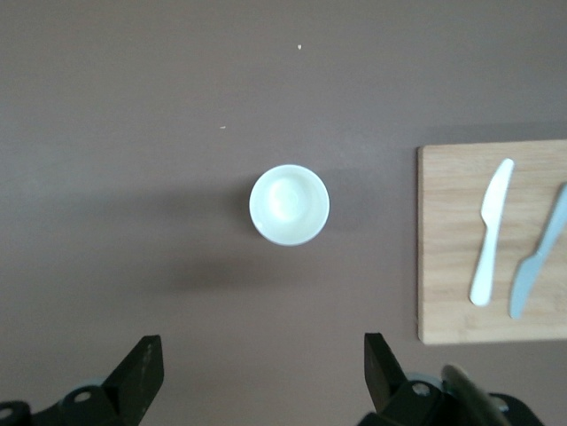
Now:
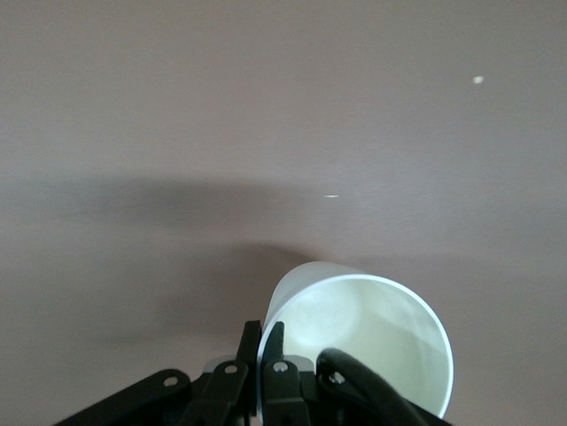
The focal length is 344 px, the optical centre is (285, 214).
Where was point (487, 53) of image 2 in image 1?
[304, 30]
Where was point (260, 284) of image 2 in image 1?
[190, 183]
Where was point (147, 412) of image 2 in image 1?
on the gripper
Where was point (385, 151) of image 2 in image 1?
[252, 96]
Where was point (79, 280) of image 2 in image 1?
[86, 194]
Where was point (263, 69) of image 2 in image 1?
[174, 57]
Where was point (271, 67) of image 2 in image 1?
[178, 54]
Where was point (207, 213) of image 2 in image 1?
[154, 146]
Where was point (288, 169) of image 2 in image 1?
[197, 114]
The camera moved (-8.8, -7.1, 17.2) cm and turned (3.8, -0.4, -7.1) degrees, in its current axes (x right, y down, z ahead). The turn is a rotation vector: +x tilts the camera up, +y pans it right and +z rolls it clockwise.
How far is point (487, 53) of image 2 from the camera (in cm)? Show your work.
In image 1: (304, 30)
Lens distortion: small
With the camera's turn undone = (304, 30) rotated by (-3.8, 0.4, 7.1) degrees = (326, 62)
Disparity in x = 326 - 487 = -161 px
Pixels from centre = 326 - 285 = 41 px
Depth = (focal length × move right - pixels from centre × move ahead) / disparity = (344 × (-8.8) - 41 × 17.2) / (-161) = (-3027.2 - 705.2) / (-161) = -3732.4 / (-161) = 23.2 cm
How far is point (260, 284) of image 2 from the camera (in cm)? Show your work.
In image 1: (190, 183)
Lens distortion: small
With the camera's turn undone = (190, 183) rotated by (-3.8, 0.4, 7.1) degrees = (196, 195)
Disparity in y = 195 - 284 = -89 px
Pixels from centre = 195 - 214 = -19 px
Depth = (focal length × move down - pixels from centre × move ahead) / disparity = (344 × (-7.1) - (-19) × 17.2) / (-89) = (-2442.4 - (-326.8)) / (-89) = -2115.6 / (-89) = 23.8 cm
